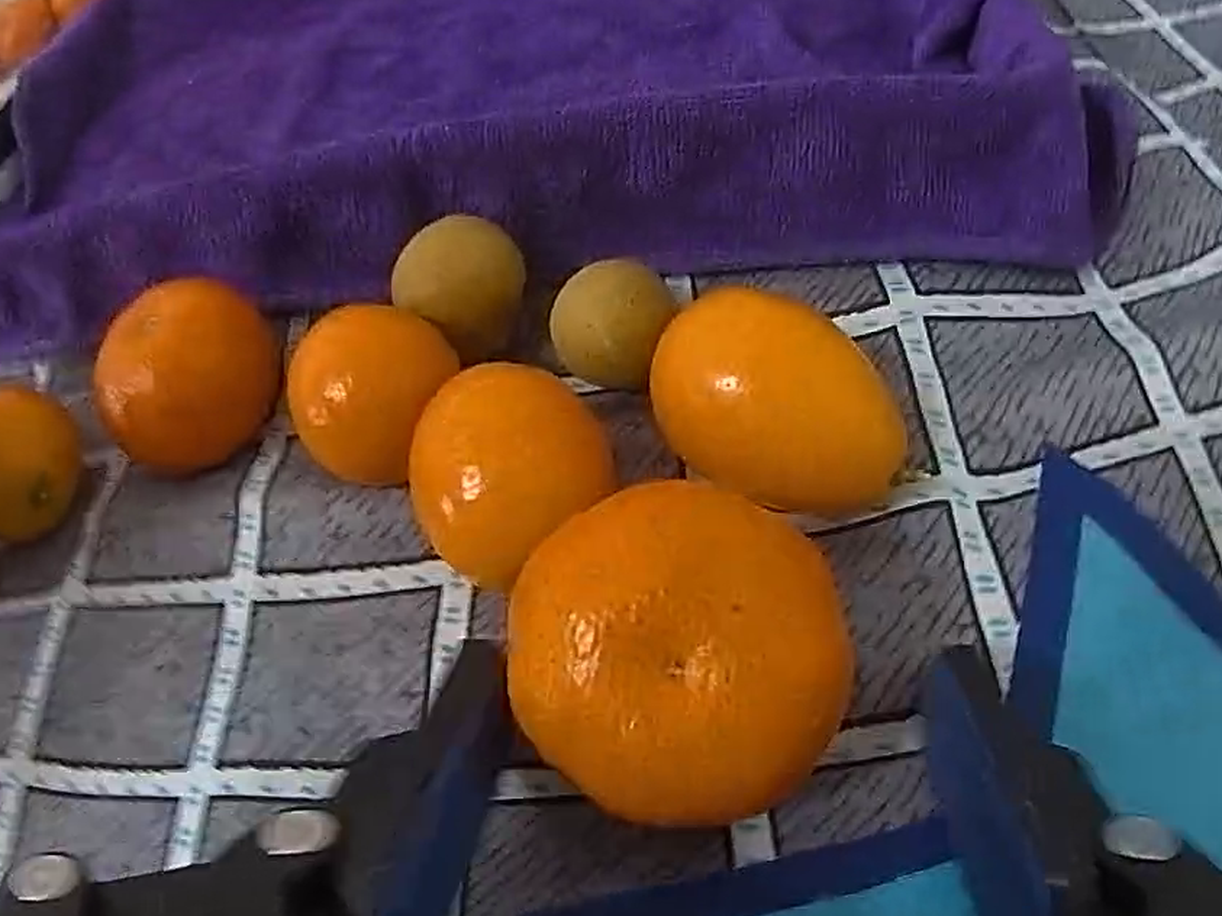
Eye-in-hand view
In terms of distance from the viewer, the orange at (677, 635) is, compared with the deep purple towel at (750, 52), closer.
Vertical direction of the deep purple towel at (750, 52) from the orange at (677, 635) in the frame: up
